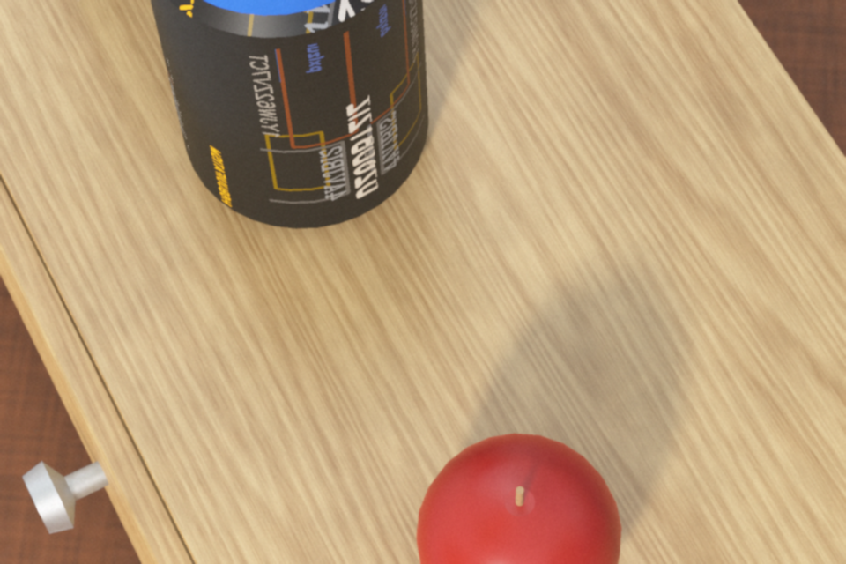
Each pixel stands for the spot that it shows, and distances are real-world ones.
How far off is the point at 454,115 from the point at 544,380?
110mm

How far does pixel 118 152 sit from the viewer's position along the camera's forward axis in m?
0.856

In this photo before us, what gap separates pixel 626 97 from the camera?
0.860 meters

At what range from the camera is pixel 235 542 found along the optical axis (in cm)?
78.8

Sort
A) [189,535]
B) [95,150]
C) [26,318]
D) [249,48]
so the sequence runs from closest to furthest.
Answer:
[249,48] → [189,535] → [95,150] → [26,318]

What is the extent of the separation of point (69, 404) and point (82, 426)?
0.105 feet

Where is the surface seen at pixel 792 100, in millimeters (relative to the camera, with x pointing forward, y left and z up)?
(858, -134, 66)

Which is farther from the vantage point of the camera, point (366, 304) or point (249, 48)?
point (366, 304)

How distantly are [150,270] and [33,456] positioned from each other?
0.634 feet

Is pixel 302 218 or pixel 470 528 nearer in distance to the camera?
pixel 470 528

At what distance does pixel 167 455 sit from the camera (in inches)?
31.61

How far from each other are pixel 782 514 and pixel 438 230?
0.517 ft

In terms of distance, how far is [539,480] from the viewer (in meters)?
0.732

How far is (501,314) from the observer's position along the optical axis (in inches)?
32.40

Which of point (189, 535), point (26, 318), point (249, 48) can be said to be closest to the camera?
point (249, 48)

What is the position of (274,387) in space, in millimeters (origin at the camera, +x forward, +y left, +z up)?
(813, 51, -36)

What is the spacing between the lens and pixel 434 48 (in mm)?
872

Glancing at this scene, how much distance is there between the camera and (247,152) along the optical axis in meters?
0.790

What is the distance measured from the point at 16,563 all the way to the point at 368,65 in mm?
327

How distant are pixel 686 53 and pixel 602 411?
14.7 cm

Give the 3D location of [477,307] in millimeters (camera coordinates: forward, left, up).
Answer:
(824, -19, -9)

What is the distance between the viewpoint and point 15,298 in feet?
3.173
